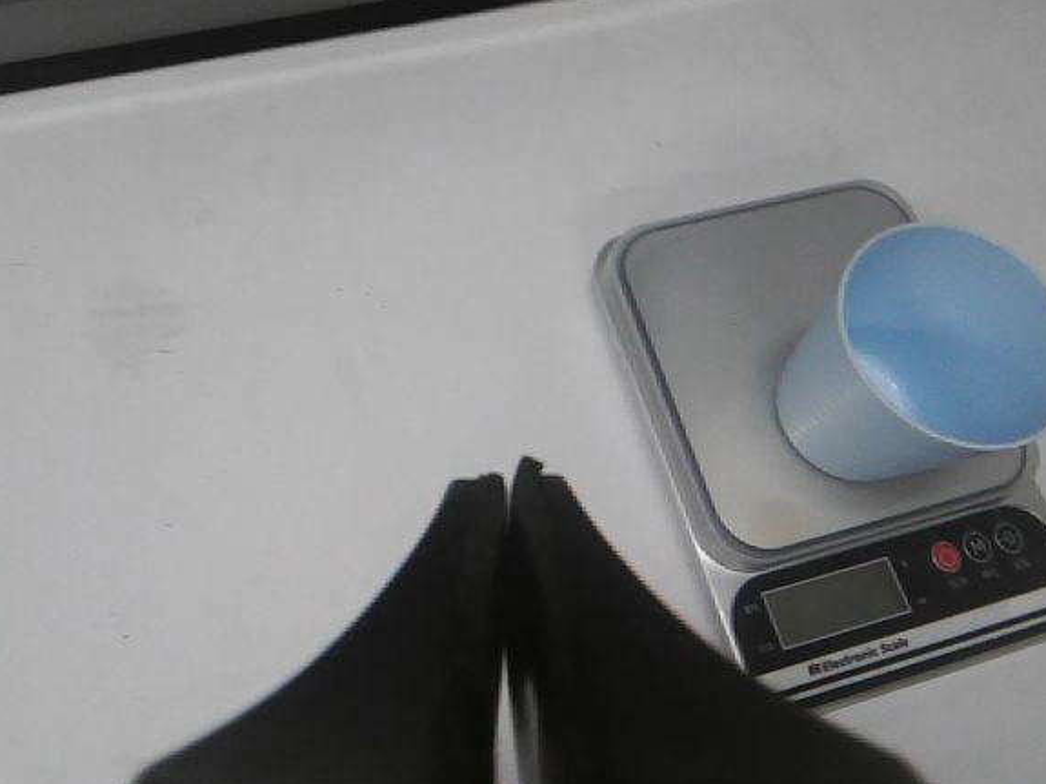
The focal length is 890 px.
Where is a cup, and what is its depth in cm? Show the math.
Pixel: (921, 351)
Edge pixels: (863, 481), (1008, 252)
Span in pixels = sqrt((1008 - 863)^2 + (481 - 252)^2) = 271 px
Real span ≈ 9.0 cm
Distance = focal length * real span / span in pixels = 890 * 9.0 / 271 = 29.6 cm
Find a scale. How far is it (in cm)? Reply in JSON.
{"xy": [721, 317], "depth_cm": 35.3}
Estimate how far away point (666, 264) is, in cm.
36.1
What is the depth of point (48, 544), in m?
0.328
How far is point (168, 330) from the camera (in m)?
0.365
